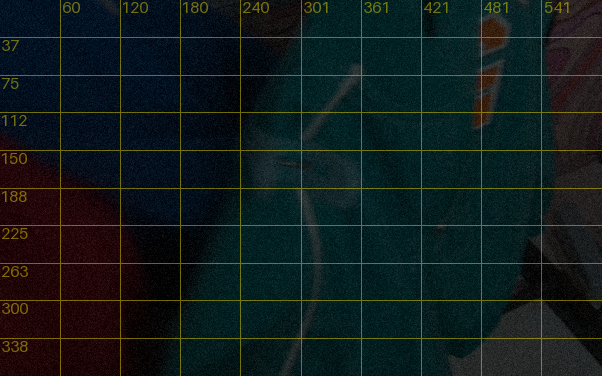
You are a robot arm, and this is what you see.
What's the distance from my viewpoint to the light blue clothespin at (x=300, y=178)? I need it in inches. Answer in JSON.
{"estimate_in": 5.9}
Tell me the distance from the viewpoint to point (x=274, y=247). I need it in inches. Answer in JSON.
{"estimate_in": 6.1}
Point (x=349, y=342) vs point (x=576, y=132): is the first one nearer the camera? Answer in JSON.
{"estimate": true}
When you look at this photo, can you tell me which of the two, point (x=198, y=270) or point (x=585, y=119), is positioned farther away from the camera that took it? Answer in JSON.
{"estimate": "point (x=585, y=119)"}
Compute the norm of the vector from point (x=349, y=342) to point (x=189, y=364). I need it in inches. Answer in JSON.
{"estimate_in": 4.7}
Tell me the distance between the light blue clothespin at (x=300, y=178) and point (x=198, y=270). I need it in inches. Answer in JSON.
{"estimate_in": 1.6}
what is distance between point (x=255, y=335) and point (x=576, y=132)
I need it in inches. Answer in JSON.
{"estimate_in": 36.2}
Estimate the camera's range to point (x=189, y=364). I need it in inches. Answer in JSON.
{"estimate_in": 5.6}
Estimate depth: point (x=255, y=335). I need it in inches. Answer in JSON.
{"estimate_in": 6.2}
